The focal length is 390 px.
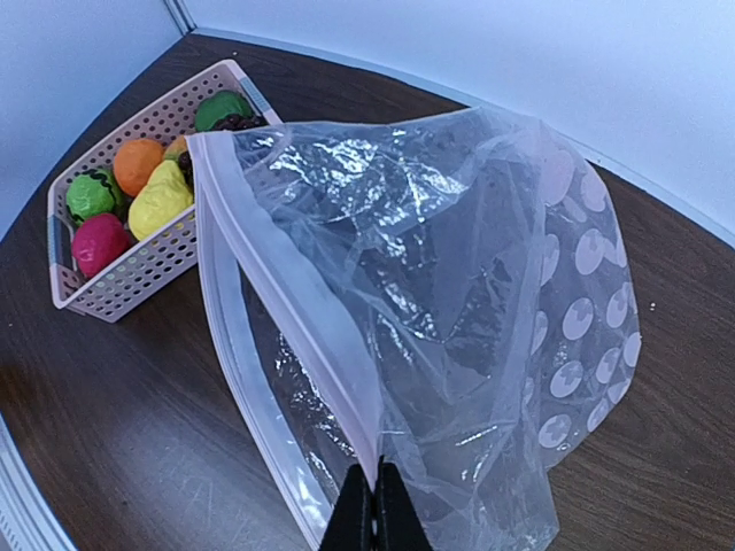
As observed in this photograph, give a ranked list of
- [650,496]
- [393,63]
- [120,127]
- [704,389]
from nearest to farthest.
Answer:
[650,496] → [704,389] → [120,127] → [393,63]

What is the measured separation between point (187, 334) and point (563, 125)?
0.476 meters

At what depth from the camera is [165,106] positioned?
41.2 centimetres

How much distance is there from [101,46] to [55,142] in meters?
0.201

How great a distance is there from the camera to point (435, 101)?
442 mm

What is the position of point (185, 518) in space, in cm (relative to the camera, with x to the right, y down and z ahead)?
(-17.4, 22.7, 28.3)

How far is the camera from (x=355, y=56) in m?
0.510

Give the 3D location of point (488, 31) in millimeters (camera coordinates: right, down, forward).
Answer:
(127, -266, 359)

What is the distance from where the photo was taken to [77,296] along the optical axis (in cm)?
29.7

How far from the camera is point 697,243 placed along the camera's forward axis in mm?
327

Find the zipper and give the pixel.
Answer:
(288, 311)

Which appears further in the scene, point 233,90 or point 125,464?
point 233,90

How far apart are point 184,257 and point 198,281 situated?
3.1 cm

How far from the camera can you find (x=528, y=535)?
24.3cm

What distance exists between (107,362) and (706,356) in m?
0.630

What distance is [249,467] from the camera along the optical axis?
0.299m

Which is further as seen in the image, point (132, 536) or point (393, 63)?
point (393, 63)

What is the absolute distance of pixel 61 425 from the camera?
12.97 inches
